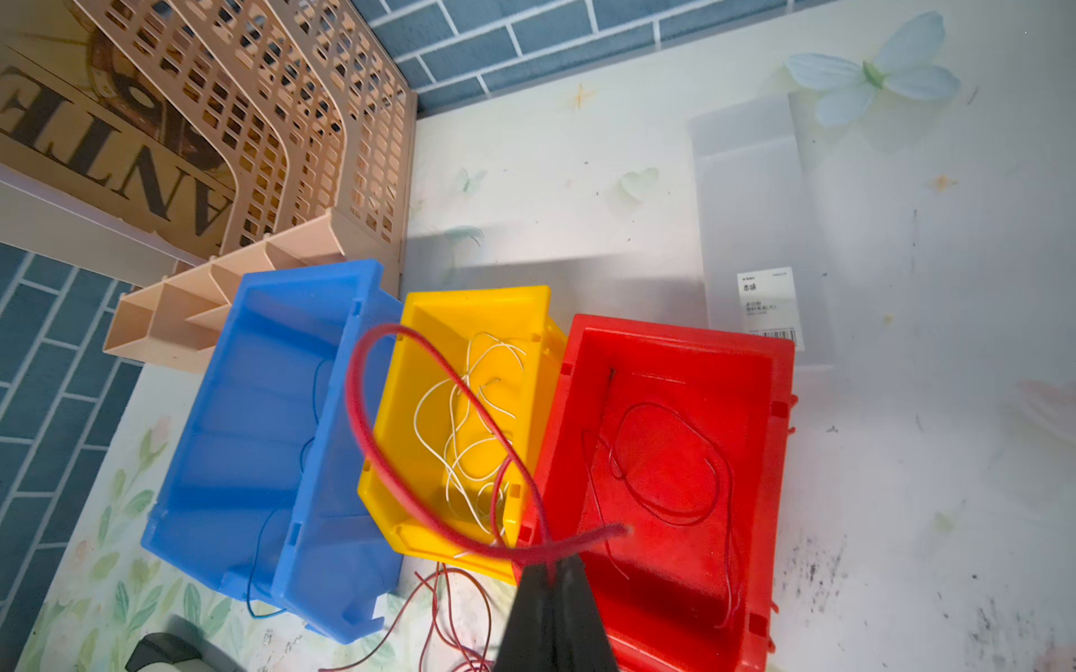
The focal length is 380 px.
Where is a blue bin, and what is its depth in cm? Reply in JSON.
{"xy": [300, 316], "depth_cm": 35.3}
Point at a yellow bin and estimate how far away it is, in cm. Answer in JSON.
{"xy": [499, 323], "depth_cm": 30.1}
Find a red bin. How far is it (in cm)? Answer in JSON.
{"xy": [667, 430], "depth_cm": 27.1}
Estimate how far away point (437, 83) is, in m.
0.500
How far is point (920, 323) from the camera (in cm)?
24.1
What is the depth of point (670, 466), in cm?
26.3
